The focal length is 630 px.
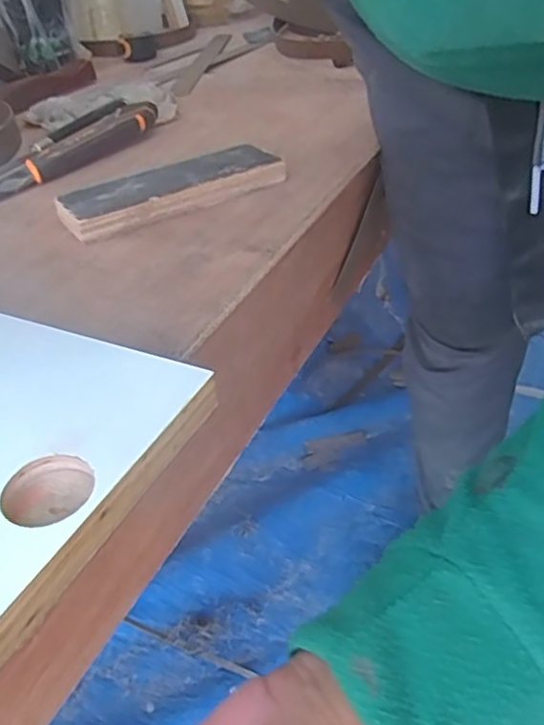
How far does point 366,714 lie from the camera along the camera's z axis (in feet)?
0.564

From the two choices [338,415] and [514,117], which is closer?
[514,117]

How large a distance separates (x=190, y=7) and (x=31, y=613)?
3.921 ft

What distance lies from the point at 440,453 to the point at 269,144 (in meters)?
0.444

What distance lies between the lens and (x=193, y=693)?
32.00 inches

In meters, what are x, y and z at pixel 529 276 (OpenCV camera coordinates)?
(0.207, -0.070, 0.515)

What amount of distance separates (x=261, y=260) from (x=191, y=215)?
0.095 m

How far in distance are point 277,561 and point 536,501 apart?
0.802 m

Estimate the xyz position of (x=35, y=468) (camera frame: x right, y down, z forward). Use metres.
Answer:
(-0.096, 0.043, 0.250)

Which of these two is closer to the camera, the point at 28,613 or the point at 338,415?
the point at 28,613

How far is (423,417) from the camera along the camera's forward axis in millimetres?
793

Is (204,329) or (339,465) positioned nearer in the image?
(204,329)

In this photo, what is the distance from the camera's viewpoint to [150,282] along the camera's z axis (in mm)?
397

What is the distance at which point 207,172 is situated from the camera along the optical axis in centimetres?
49.0

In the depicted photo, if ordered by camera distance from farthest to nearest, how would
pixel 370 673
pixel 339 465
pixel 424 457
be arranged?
pixel 339 465 > pixel 424 457 > pixel 370 673

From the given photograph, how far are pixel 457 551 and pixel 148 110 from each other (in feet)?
1.827

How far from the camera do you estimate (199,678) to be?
32.65 inches

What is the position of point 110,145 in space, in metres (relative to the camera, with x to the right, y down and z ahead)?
(-0.155, -0.208, 0.589)

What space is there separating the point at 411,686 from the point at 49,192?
0.479 metres

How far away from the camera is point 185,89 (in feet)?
2.605

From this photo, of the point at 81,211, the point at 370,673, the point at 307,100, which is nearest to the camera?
the point at 370,673

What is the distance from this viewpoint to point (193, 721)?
78.6 centimetres

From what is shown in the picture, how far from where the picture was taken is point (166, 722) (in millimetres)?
785
